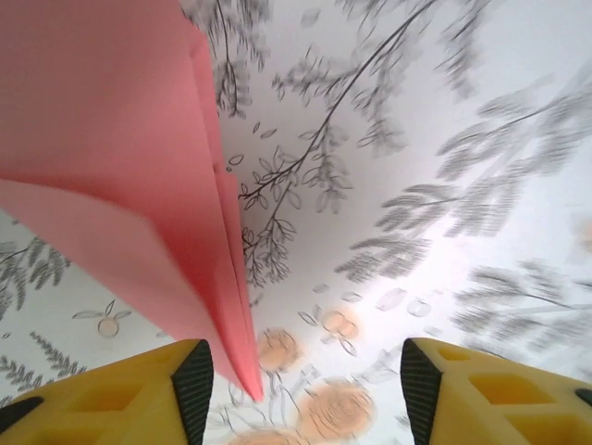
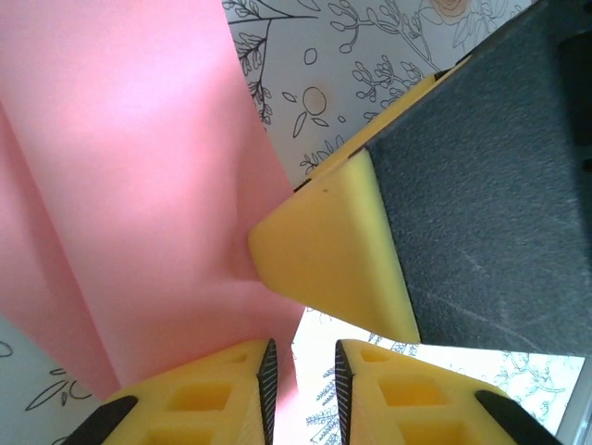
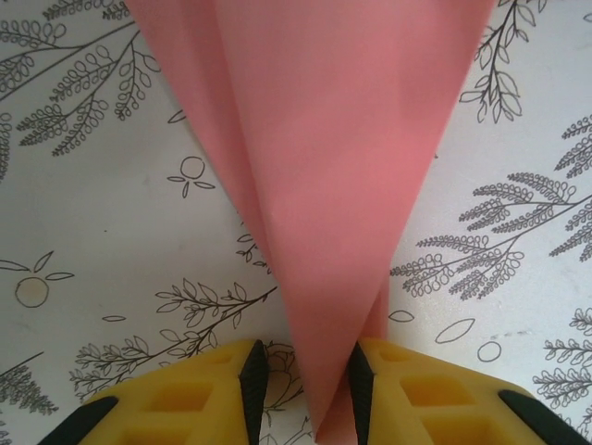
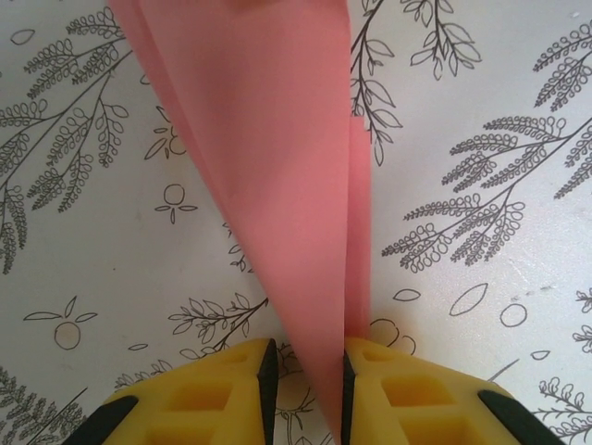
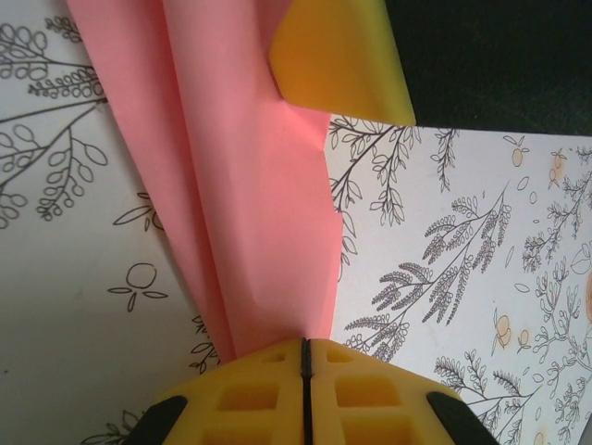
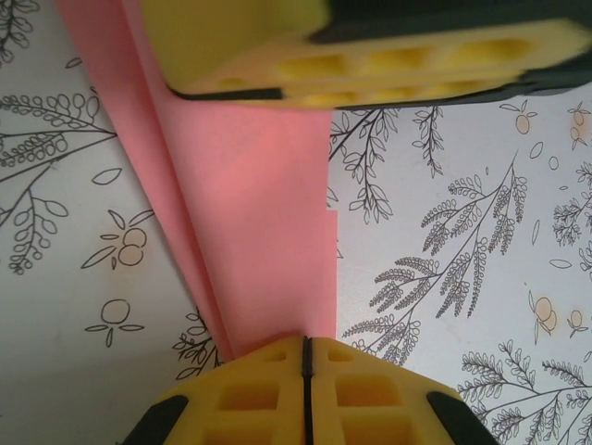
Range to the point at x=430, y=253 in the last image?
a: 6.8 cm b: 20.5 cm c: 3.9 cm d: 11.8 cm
d
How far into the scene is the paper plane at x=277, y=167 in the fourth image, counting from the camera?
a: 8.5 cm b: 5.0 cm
a
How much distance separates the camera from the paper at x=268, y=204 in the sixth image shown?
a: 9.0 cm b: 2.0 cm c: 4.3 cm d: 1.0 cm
a
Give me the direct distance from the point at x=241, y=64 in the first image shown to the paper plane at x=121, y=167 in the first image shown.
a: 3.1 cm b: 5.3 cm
b
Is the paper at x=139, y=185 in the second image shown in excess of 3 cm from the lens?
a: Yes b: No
a
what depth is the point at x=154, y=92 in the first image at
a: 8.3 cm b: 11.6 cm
b
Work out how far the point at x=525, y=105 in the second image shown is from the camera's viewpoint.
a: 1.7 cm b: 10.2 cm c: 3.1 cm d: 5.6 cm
d
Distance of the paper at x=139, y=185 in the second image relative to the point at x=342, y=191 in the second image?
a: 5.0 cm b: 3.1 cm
a
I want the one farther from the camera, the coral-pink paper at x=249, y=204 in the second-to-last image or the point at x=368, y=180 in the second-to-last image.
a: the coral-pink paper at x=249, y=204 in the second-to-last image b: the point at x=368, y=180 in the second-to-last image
b
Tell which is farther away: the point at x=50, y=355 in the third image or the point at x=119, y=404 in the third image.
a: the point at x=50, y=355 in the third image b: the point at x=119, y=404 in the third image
a
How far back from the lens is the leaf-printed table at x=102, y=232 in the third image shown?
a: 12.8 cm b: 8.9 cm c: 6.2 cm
b
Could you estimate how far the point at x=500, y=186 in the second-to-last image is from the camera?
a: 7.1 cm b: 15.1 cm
b
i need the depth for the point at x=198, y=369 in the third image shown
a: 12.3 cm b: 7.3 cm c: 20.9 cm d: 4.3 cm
b
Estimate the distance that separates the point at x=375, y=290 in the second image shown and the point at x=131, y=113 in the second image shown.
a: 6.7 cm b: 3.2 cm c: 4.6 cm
a
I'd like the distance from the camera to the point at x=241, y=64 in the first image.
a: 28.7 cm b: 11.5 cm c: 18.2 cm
b
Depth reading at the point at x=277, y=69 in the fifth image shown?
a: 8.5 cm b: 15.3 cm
a
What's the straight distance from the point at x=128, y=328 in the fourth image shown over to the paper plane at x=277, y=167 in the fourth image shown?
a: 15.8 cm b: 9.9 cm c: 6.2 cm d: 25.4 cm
c
